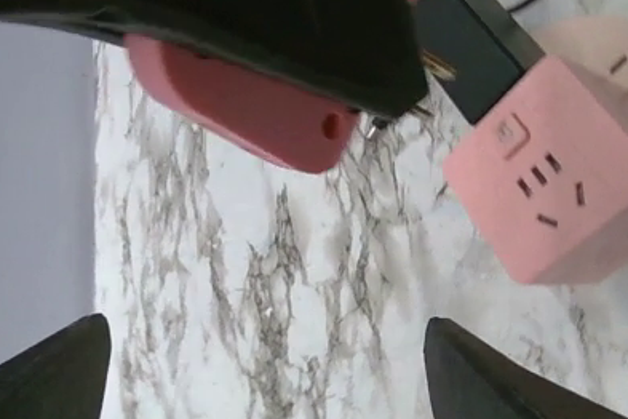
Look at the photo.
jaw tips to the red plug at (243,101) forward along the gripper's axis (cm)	2.0
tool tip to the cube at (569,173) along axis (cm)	7.0
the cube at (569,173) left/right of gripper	right
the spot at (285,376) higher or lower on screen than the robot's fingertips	lower
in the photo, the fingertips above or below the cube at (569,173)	below
